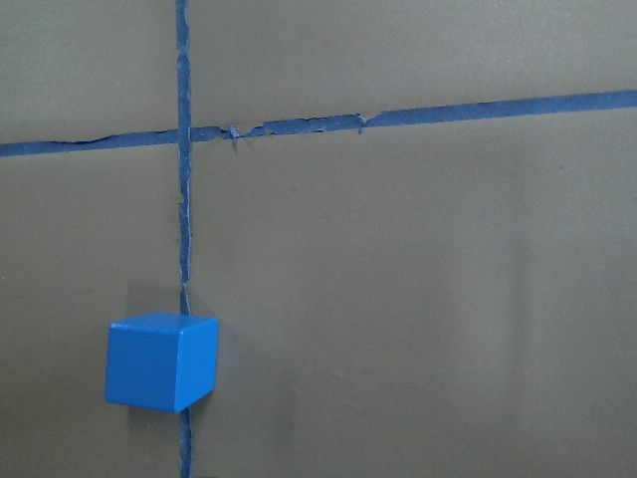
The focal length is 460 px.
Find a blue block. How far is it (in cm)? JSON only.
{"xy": [162, 354], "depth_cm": 27.1}
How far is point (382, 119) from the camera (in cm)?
29.8
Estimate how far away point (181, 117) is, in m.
0.329
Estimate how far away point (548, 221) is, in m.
0.275
